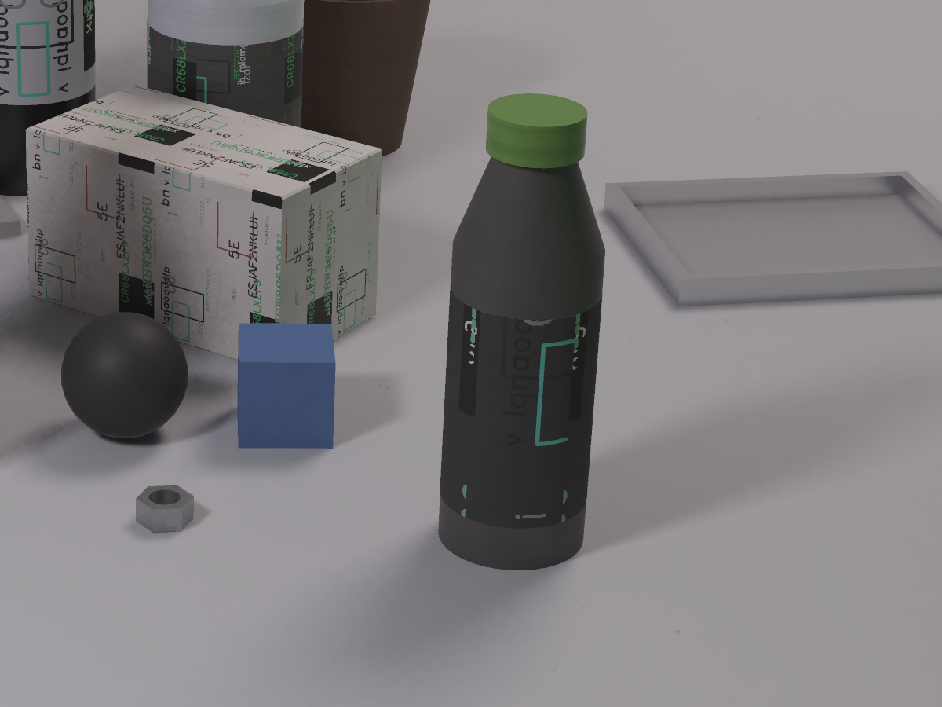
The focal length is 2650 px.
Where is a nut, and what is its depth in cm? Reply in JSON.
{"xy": [164, 508], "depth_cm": 84.3}
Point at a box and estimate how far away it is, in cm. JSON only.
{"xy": [201, 217], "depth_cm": 95.3}
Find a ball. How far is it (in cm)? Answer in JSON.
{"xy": [124, 375], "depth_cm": 88.0}
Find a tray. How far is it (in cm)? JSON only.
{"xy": [783, 236], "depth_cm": 109.7}
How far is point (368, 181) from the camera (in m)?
0.98
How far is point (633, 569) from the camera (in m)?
0.84
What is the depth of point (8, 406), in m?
0.92
